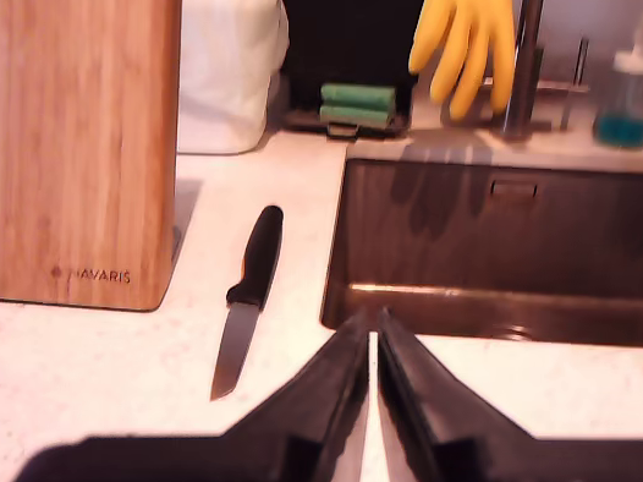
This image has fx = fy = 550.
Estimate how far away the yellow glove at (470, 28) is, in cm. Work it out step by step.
Real size ≈ 9.8 cm
Edges: (419, 21), (513, 34)
Apparent size = √((513 - 419)² + (34 - 21)²) = 95 px
Distance from the camera = focal length · real size / apparent size = 550 · 9.8 / 95 = 56.7 cm
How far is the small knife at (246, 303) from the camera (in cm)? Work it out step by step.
Real size ≈ 2.4 cm
Edges: (227, 296), (262, 309)
Apparent size = √((262 - 227)² + (309 - 296)²) = 37 px
Distance from the camera = focal length · real size / apparent size = 550 · 2.4 / 37 = 35.7 cm
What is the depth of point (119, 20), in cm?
32.9
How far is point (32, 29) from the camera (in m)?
0.33
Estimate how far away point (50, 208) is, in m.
0.34
